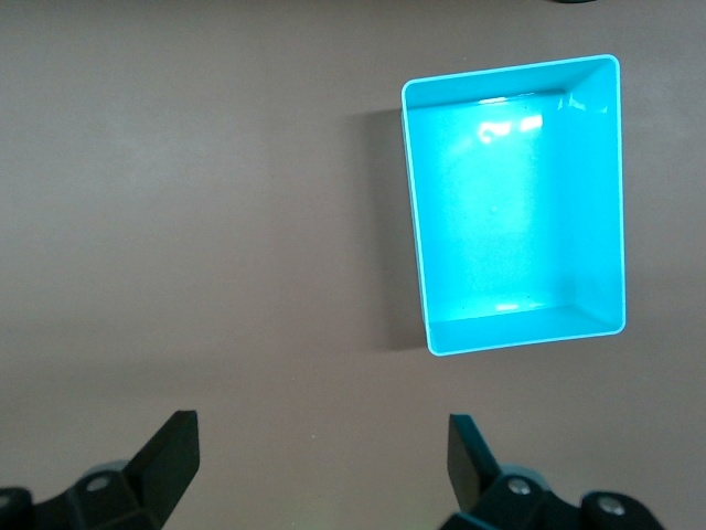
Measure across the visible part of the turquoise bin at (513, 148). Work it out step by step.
Actual span ≈ 32.2 cm
Opposite edges: (508, 67), (537, 343)
Apparent span = √((537 - 508)² + (343 - 67)²) = 278 px
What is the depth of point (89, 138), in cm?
57.3
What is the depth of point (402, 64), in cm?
55.7
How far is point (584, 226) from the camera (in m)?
0.560
